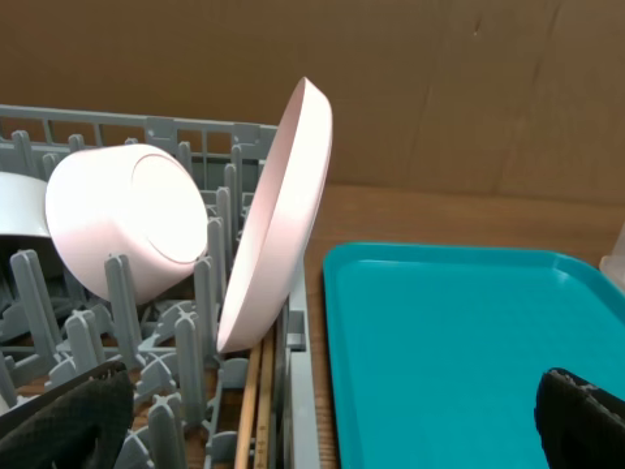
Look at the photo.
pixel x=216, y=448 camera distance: 9.4 inches
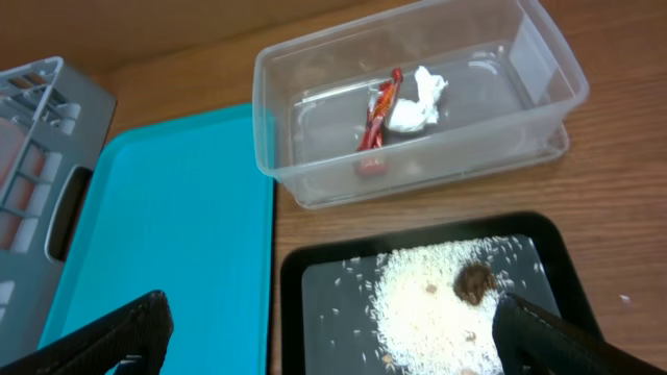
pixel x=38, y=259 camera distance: 17.6 inches
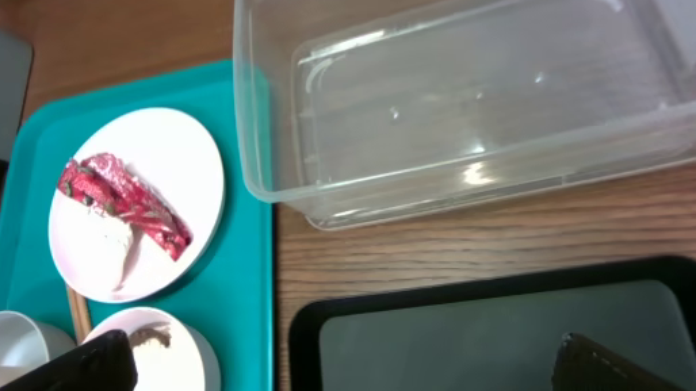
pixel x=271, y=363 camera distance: 13.2 inches
